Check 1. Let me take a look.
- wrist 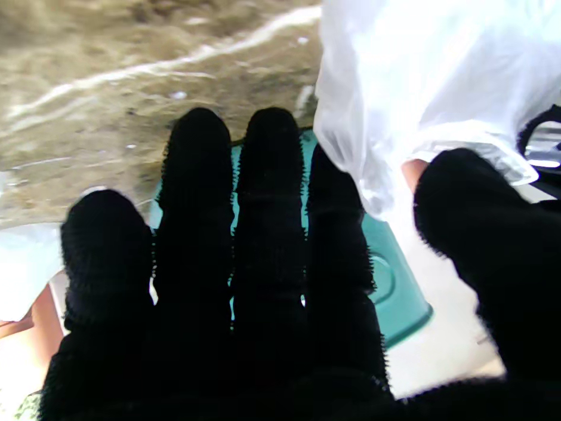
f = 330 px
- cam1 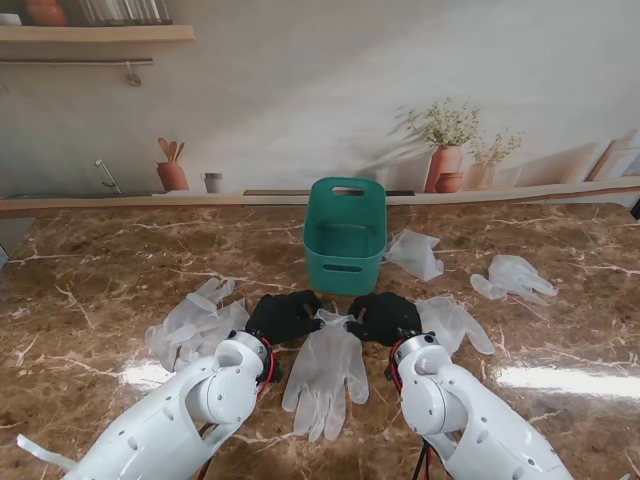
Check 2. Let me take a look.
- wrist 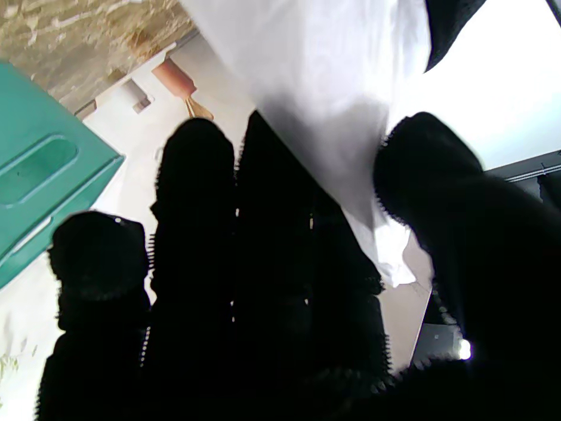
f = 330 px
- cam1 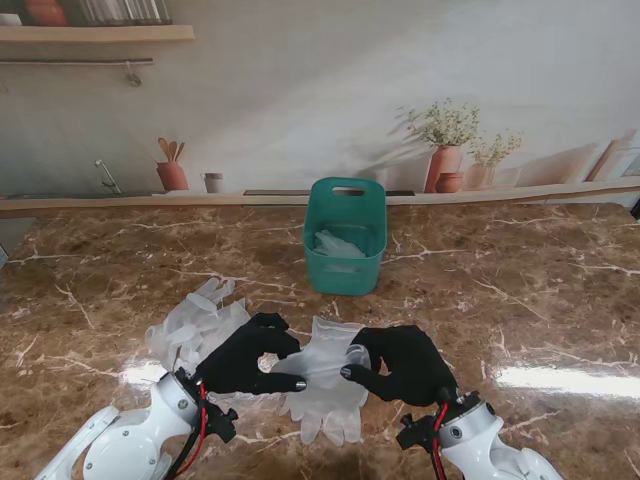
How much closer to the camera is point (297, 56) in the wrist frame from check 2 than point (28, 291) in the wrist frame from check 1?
0.166 meters
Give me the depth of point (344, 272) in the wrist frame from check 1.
approx. 0.100 meters
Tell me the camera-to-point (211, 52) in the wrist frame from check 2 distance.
approx. 0.841 meters
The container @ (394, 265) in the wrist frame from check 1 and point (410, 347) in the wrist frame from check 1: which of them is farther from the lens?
point (410, 347) in the wrist frame from check 1
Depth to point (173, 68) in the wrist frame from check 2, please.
approx. 0.784 meters
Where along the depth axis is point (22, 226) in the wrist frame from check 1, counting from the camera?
approx. 0.215 meters
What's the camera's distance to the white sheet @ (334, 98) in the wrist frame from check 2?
approx. 0.085 meters
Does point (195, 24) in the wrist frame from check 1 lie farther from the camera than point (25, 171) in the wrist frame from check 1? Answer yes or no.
no
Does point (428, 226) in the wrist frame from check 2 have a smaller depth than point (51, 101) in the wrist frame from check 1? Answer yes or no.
yes
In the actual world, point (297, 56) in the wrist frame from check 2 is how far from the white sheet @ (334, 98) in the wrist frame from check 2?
approx. 0.014 meters
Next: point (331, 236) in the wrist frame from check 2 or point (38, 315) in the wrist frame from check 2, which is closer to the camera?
point (331, 236) in the wrist frame from check 2
